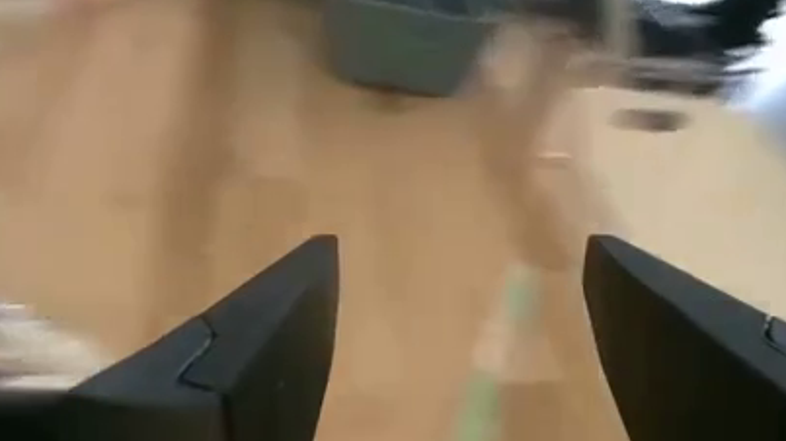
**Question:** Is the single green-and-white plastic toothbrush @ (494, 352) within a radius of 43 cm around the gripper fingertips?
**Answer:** Yes.

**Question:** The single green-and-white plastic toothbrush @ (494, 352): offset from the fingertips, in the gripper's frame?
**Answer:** 3.1 cm right, 16.6 cm down, 18.4 cm forward.

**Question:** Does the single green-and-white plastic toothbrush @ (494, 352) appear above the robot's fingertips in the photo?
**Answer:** No.

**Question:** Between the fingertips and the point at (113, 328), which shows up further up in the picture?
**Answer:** The fingertips.

